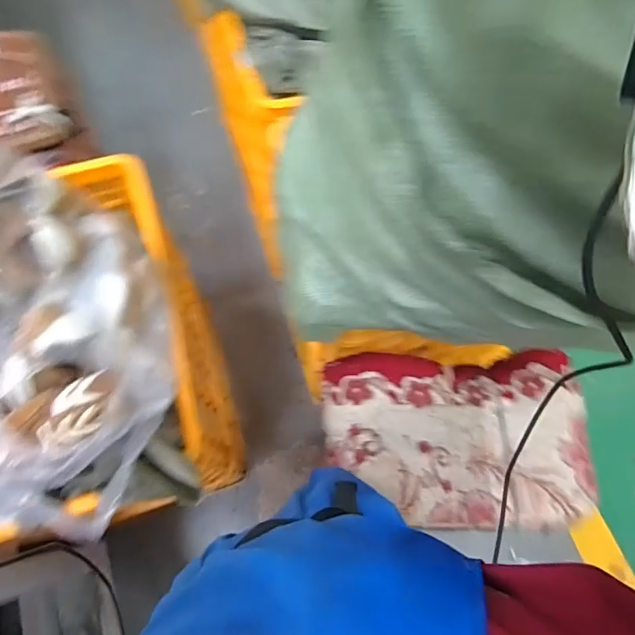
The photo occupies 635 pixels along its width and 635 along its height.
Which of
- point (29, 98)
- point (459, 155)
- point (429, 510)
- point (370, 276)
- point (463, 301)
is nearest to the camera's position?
point (459, 155)

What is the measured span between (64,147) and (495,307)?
1046mm

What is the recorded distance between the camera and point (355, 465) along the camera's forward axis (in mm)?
716

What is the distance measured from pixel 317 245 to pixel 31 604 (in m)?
1.09

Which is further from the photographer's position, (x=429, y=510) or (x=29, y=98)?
(x=29, y=98)

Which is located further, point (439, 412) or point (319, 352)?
point (319, 352)

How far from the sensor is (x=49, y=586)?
3.451ft

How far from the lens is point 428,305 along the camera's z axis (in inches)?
20.58

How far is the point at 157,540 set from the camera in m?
1.15

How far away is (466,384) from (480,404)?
0.127 feet

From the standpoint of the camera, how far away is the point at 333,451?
745mm

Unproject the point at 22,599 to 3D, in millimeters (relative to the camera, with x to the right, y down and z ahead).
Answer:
(-668, 640, 1007)

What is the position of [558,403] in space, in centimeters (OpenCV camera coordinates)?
(39.7, 14.2, 73.4)

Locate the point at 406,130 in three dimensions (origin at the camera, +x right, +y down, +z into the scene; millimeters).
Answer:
(80, -167, 396)

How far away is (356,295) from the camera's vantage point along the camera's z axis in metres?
0.59

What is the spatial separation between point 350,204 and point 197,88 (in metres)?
2.39

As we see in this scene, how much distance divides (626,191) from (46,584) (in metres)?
1.34

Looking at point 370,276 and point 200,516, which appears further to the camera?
point 200,516

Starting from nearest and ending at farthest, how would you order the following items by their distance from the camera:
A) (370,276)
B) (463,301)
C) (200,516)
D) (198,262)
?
(463,301), (370,276), (200,516), (198,262)

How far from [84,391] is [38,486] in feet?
0.38

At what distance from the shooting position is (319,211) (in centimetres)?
57.3

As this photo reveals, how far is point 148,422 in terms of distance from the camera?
0.53 metres

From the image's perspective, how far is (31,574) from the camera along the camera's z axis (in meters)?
1.02
